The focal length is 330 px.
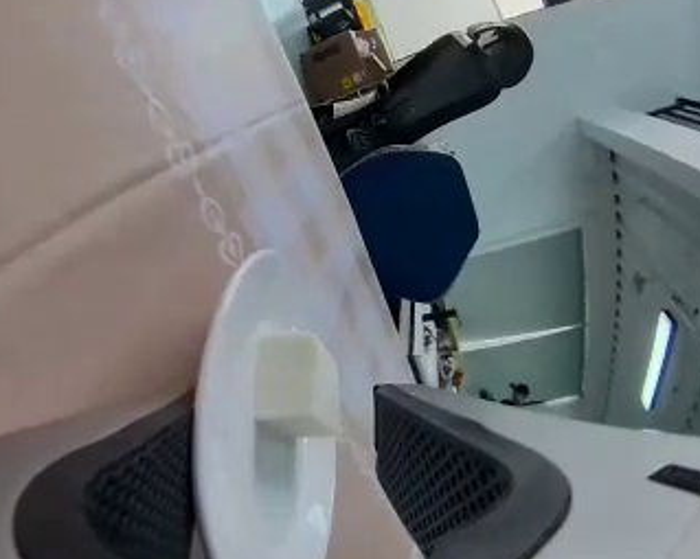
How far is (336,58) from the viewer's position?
231.6 centimetres

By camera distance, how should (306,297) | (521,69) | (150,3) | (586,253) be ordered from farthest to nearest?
(586,253), (521,69), (306,297), (150,3)

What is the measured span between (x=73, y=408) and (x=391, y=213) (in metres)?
0.858

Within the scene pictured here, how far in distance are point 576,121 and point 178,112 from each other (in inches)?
157.79

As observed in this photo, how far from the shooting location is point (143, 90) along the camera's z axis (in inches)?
4.26

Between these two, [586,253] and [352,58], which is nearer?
[352,58]

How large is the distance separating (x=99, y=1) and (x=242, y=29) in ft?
0.437

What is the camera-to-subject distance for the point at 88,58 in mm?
82

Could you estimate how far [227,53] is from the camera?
0.171 meters

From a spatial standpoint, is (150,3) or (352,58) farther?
(352,58)

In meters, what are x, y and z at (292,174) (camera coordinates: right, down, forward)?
(-0.040, -0.076, 0.229)

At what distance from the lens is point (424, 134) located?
0.920 m

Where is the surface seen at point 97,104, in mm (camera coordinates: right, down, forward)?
(-90, -62, 87)

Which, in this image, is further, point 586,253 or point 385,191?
point 586,253

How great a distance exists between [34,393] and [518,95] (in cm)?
383.0

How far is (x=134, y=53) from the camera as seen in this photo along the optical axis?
10.4 centimetres

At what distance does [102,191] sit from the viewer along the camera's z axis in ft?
0.292

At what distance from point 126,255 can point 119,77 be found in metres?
0.074

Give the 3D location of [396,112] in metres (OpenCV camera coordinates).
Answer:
(0.167, -0.548, 1.019)

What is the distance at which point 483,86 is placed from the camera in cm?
78.4

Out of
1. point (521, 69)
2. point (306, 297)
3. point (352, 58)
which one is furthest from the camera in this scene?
point (352, 58)

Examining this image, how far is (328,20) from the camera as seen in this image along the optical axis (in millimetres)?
2639

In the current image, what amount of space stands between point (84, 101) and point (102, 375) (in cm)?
9.4
